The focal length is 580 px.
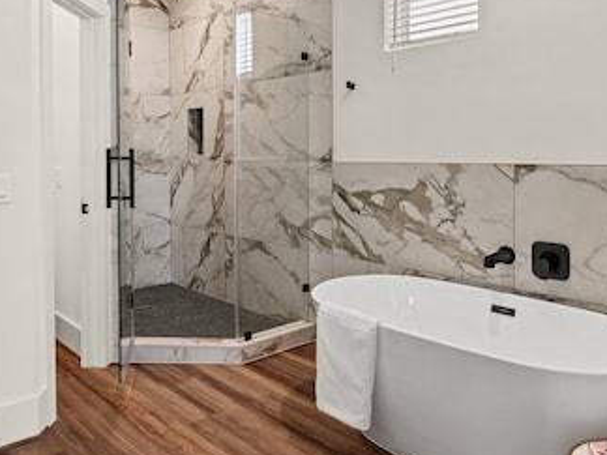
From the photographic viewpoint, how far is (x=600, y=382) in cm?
195

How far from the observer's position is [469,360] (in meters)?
2.12

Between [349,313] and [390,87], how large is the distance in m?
1.40

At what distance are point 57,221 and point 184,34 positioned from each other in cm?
205

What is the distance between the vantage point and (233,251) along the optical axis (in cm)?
437

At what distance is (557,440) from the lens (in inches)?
79.3

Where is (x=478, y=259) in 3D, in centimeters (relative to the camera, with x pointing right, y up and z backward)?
(86, -15, -295)

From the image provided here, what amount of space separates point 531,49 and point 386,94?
0.84 metres

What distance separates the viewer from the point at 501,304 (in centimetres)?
276

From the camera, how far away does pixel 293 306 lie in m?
3.92

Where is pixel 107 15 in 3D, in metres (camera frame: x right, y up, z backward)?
(-1.08, 1.17, -3.07)

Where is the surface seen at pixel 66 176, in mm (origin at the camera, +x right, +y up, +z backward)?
(-1442, 314, -3497)

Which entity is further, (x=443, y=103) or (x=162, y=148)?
(x=162, y=148)

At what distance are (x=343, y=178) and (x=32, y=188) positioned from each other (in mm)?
1775

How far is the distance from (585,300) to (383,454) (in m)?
1.08

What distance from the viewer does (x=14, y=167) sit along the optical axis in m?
2.43

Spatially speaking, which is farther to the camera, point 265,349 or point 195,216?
point 195,216

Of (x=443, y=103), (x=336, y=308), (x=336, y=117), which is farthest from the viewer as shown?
(x=336, y=117)

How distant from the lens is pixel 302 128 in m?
3.78

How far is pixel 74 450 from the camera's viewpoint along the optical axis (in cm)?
252

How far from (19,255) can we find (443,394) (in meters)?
1.82

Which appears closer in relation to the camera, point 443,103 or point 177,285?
point 443,103

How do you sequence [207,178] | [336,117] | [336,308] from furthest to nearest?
[207,178] > [336,117] > [336,308]
